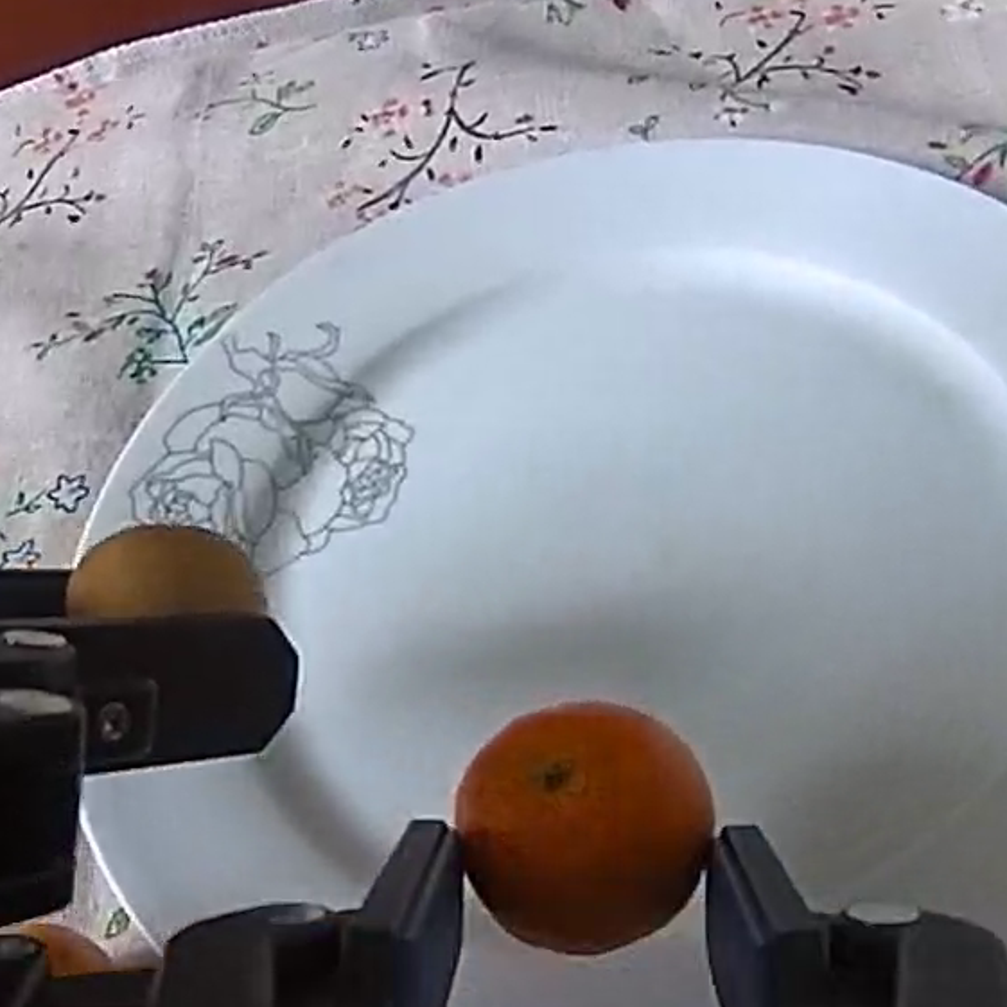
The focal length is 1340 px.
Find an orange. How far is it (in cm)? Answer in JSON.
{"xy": [589, 812], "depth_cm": 13.9}
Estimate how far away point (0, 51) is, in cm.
35.8
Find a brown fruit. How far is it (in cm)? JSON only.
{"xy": [149, 569], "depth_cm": 17.6}
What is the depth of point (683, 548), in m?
0.230
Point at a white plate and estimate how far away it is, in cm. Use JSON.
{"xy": [778, 447], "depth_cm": 23.9}
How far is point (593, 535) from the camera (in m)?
0.235
